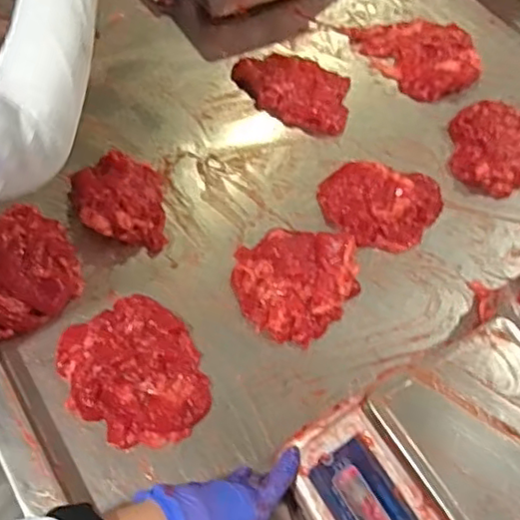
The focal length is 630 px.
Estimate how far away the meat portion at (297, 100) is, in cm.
91.5
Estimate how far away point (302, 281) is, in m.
0.74
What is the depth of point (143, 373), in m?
0.66
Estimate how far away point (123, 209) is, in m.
0.74
